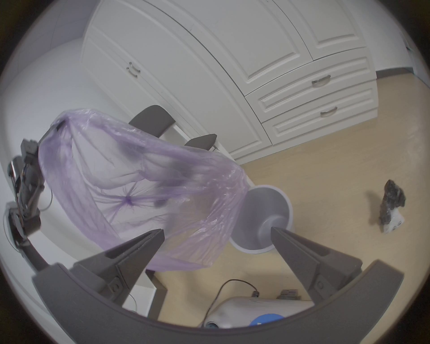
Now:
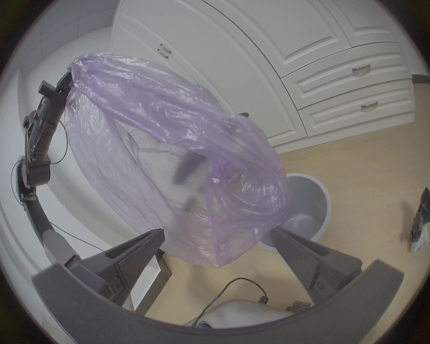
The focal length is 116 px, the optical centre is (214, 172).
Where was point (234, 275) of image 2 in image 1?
[225, 278]
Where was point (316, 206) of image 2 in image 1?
[283, 208]
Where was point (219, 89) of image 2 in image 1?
[188, 108]
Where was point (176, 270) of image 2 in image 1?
[171, 286]
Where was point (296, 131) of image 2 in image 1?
[261, 141]
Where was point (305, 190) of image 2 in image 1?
[271, 197]
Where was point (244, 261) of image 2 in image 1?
[231, 265]
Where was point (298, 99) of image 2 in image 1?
[261, 114]
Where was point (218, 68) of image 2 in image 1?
[186, 88]
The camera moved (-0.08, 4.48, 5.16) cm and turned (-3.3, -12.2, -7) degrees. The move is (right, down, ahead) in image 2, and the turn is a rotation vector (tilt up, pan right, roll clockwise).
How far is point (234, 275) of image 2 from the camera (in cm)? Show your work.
Match in image 1: (225, 278)
Lens distortion: too large to triangulate
Estimated depth ~ 41.4 cm
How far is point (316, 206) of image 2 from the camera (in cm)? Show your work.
Match in image 1: (283, 208)
Lens distortion: too large to triangulate
Estimated depth ~ 28.5 cm
